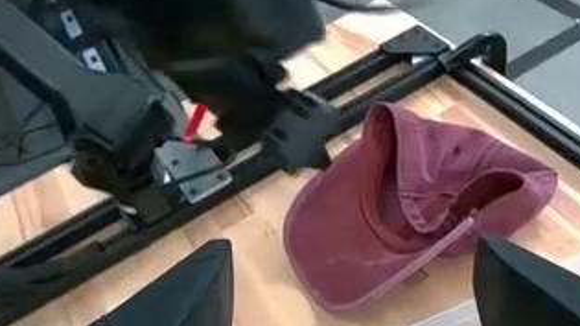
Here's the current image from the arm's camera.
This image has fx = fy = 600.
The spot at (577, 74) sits 189.8 centimetres from the camera.
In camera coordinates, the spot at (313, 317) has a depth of 52.3 centimetres.
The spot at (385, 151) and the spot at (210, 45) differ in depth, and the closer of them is the spot at (210, 45).
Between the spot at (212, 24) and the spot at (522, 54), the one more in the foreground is the spot at (212, 24).
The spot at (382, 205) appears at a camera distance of 56.8 centimetres.
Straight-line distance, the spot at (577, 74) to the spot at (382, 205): 160.4 centimetres.
